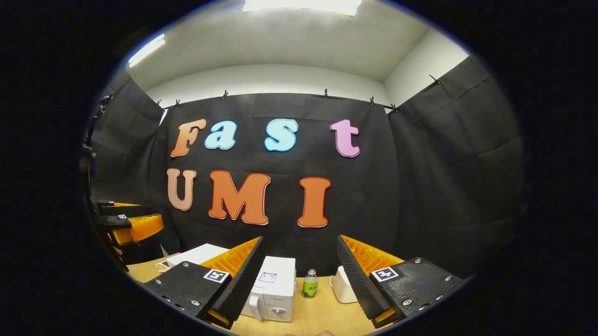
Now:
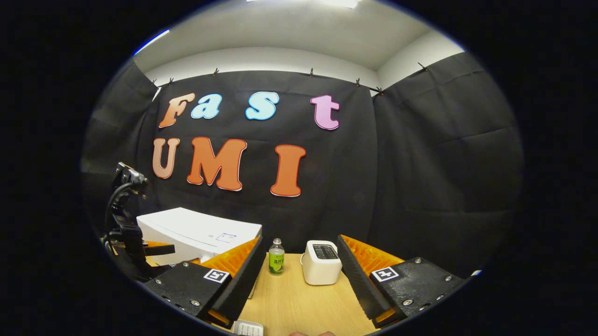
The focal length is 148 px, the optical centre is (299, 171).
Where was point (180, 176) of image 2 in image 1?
[200, 209]
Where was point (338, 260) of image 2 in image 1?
hidden
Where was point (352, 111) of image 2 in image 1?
[370, 134]
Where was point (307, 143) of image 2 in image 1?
[330, 173]
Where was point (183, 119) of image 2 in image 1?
[197, 149]
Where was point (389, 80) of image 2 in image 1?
[401, 95]
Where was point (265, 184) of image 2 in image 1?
[291, 216]
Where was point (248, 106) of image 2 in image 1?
[267, 136]
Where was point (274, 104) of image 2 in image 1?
[294, 133]
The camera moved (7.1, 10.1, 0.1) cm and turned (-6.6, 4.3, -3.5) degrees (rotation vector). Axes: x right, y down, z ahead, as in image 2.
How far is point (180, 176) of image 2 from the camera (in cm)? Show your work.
In image 1: (200, 209)
Lens distortion: too large to triangulate
Estimated depth: about 66.1 cm
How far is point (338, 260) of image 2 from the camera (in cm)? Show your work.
In image 1: hidden, so can't triangulate
Estimated depth: about 41.8 cm
